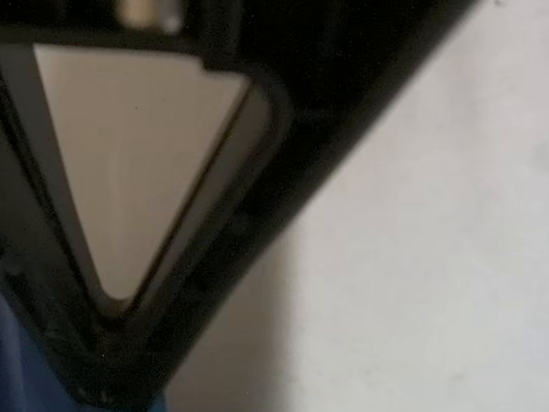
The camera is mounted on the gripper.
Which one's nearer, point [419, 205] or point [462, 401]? point [462, 401]
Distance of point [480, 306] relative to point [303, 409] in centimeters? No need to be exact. 4
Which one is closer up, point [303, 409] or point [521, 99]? point [303, 409]
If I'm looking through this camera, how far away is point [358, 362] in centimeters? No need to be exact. 11
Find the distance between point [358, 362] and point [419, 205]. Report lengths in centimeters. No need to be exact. 3
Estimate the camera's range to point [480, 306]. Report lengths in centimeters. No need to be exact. 11
